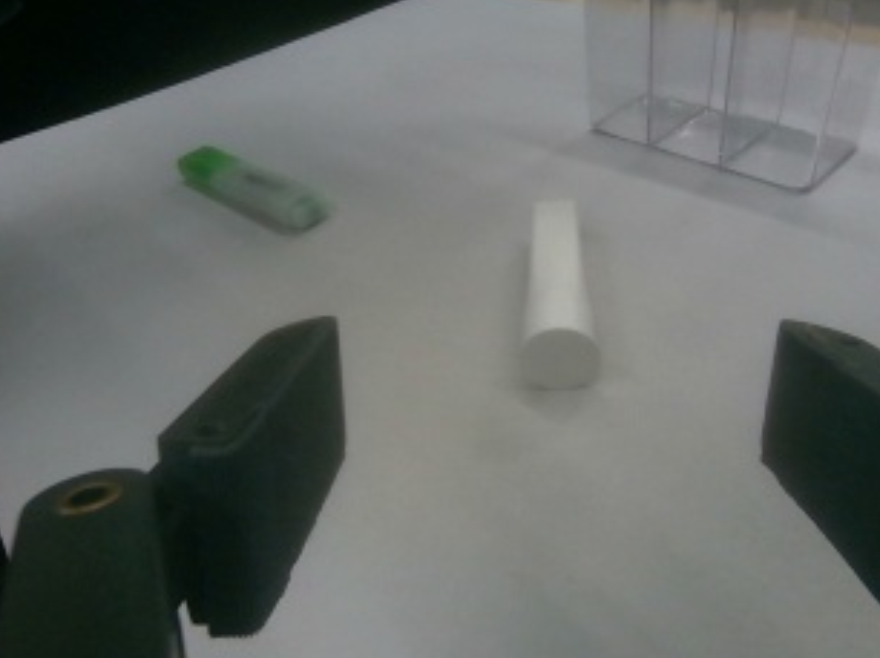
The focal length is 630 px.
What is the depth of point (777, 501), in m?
0.171
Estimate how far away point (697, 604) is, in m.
0.153
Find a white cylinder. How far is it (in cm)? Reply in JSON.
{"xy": [559, 354], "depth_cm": 20.2}
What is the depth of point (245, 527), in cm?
6.5
